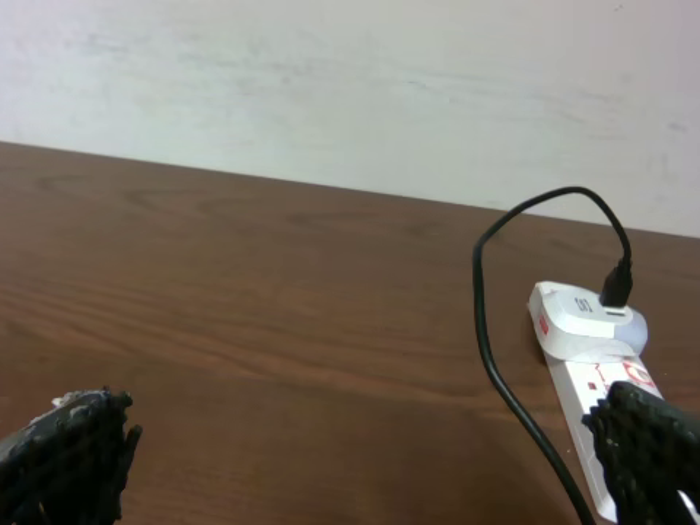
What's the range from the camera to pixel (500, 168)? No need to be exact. Roughly 23 in.
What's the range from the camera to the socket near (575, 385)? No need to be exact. Roughly 12 in.
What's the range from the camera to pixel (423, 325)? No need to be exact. Roughly 15 in.
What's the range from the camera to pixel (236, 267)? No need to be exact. Roughly 17 in.
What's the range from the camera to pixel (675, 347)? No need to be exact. Roughly 15 in.
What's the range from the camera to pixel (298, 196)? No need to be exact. Roughly 23 in.
